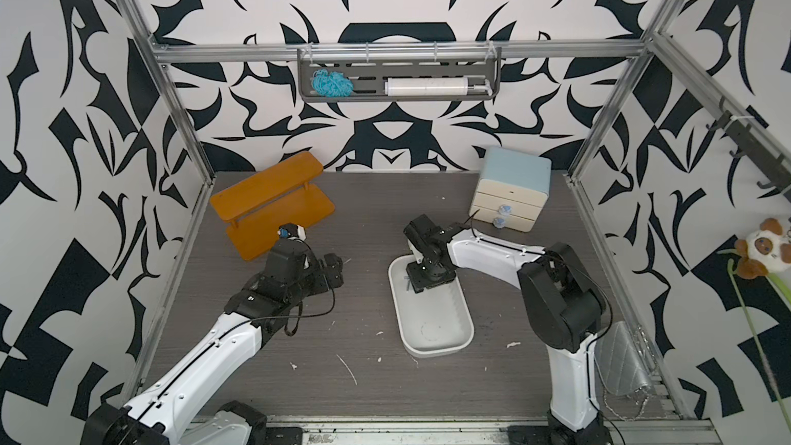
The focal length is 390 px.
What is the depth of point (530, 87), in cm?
102.6
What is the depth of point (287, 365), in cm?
85.4
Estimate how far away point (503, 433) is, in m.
0.773
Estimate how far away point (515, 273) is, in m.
0.549
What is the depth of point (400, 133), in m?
1.154
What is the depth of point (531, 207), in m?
1.003
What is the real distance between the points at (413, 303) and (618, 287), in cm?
56.4
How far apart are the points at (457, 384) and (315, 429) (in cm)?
30.9
